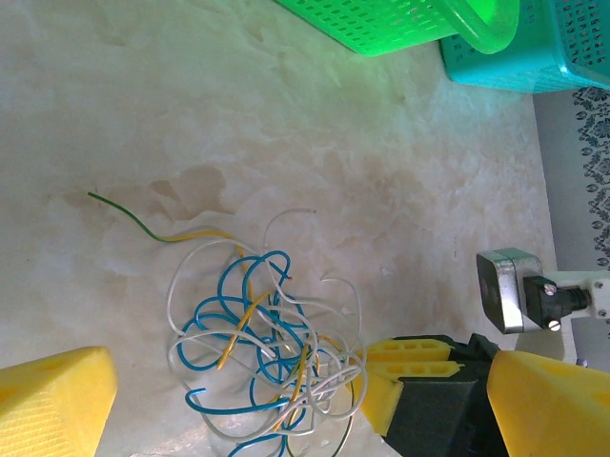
<question>If the image were cropped to keep only x >= width / 2, would the part of the teal perforated plastic basket at (558, 51) be cut out? Answer in JSON.</question>
<answer>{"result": "no"}</answer>
<question>If the robot kept only the right half of the image, would the part of the teal perforated plastic basket at (558, 51) still be visible? Answer in JSON.</question>
<answer>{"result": "yes"}</answer>
